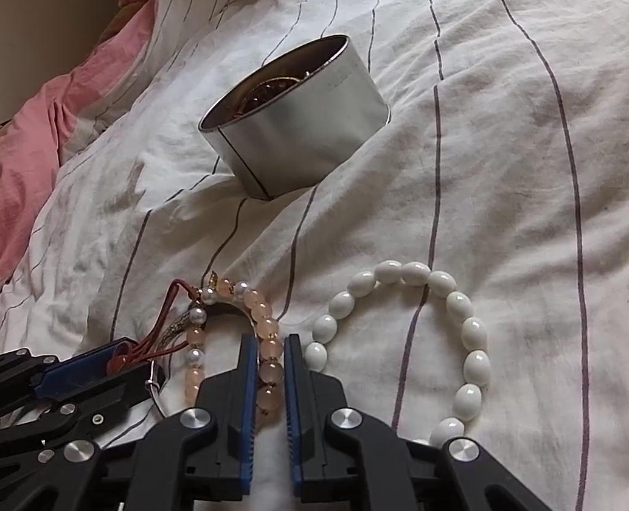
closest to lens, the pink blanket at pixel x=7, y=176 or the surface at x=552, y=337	the surface at x=552, y=337
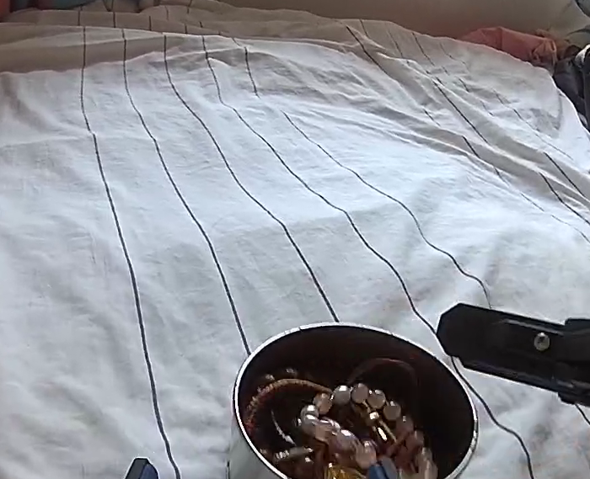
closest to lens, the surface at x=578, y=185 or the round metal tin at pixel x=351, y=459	the round metal tin at pixel x=351, y=459
